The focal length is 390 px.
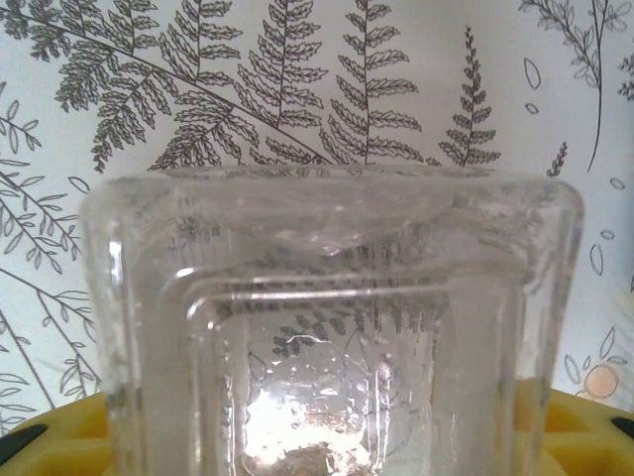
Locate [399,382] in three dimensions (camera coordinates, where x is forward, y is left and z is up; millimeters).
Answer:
(111, -23, -41)

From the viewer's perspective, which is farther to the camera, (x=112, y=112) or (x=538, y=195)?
(x=538, y=195)

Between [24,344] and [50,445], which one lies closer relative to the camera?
[50,445]

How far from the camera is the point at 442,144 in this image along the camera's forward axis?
0.10m

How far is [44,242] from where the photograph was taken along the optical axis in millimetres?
88

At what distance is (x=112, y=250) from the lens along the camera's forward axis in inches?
3.62

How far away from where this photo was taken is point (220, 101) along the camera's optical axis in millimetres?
92

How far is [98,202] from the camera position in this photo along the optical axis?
0.09 meters

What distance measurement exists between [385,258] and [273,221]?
0.105 ft

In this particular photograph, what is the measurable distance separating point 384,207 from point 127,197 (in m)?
0.06

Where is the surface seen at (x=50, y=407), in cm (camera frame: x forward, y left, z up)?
(9.4, 6.6, -4.1)

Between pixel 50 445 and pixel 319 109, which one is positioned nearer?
pixel 50 445

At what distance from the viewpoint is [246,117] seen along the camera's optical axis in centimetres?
9.3

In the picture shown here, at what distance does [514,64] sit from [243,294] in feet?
0.31

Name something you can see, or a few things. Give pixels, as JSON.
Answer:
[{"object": "clear bottle", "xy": [327, 317]}]

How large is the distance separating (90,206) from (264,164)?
0.136 feet

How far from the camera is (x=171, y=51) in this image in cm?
8.8

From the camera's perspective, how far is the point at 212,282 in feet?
0.32
